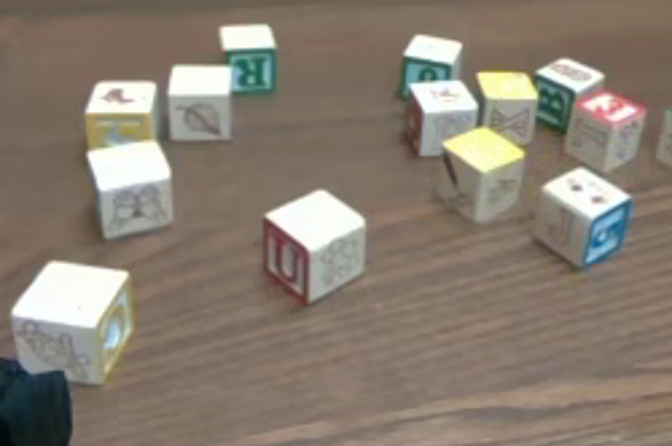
Depth of the yellow-rimmed cube near (482, 165) from the viewer?
Answer: 0.410 m
How wide is the yellow-rimmed cube near (482, 165) where the fingers would close on it?
Answer: 0.037 m
I'm trying to tell which is farther from the camera, the pale picture cube near (71, 318) or the whitish cube near (197, 92).
Answer: the whitish cube
